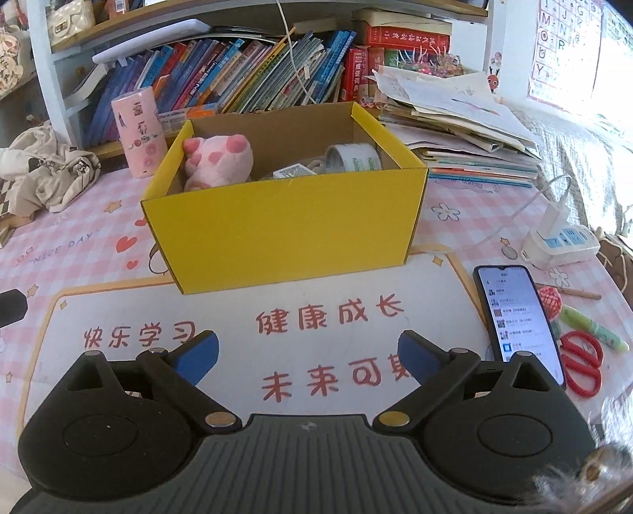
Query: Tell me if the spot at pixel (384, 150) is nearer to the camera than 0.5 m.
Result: yes
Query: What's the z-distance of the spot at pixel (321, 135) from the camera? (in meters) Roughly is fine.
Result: Maybe 0.40 m.
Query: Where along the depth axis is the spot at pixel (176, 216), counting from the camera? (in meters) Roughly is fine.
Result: The depth is 0.22 m.
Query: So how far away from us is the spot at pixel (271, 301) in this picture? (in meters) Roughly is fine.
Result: Roughly 0.28 m from the viewpoint.
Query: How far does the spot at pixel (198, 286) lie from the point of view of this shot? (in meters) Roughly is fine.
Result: Depth: 0.28 m.
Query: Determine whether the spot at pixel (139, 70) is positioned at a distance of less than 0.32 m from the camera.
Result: no
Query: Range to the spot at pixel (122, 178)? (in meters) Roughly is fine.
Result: The spot at pixel (122, 178) sits about 0.49 m away.
